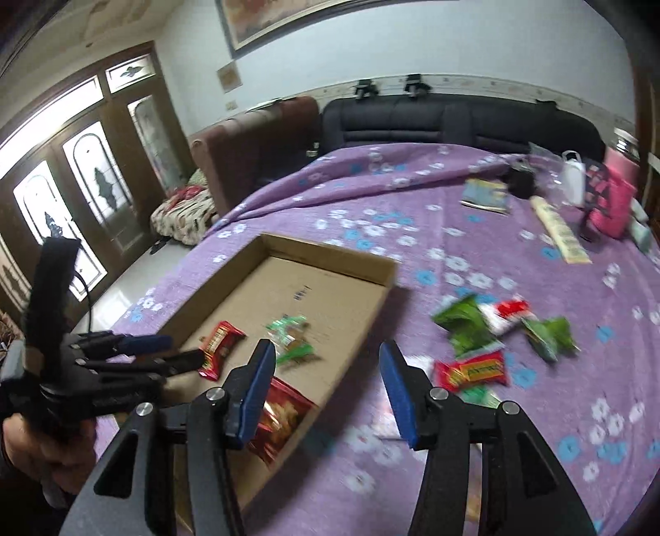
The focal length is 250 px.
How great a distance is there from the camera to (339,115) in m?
1.348

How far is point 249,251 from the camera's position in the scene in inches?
13.19

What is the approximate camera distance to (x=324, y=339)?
0.771 feet

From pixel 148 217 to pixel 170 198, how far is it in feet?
1.838

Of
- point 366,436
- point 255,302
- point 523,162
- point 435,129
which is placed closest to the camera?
point 366,436

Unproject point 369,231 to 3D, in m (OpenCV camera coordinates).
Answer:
(0.057, -0.064, 0.338)

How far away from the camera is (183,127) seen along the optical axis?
2.462m

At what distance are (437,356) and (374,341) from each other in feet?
0.195

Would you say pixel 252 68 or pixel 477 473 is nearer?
pixel 477 473

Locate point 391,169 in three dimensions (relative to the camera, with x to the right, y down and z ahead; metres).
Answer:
(0.138, -0.234, 0.498)

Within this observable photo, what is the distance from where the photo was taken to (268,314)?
0.895ft

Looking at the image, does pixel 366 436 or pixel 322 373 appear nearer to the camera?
pixel 366 436

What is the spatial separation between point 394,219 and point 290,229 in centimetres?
16.0

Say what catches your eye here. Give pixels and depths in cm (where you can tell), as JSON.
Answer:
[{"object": "book", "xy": [485, 196], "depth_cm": 34.6}, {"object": "red snack bar", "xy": [219, 349], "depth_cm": 23.4}, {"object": "shallow cardboard box", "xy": [330, 252], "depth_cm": 28.4}, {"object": "long pale packet", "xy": [559, 235]}, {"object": "dark red foil packet", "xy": [281, 417], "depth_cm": 15.7}, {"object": "pink container", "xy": [611, 202]}]

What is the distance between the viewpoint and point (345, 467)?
0.148 meters

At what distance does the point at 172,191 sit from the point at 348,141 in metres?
2.408

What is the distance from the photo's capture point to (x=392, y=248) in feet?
1.009

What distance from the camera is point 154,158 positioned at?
229.7 cm
